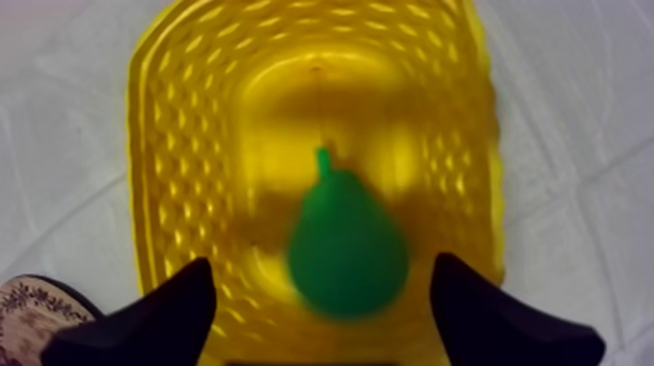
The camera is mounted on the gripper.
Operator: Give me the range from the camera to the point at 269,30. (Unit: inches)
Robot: 8.7 in
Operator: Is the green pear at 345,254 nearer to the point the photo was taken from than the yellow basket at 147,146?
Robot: no
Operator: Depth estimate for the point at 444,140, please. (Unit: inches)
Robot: 8.6 in
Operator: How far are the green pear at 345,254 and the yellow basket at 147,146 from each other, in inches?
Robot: 5.7 in
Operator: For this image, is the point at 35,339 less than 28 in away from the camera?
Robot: yes
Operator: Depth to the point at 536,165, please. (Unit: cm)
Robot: 24.8 cm
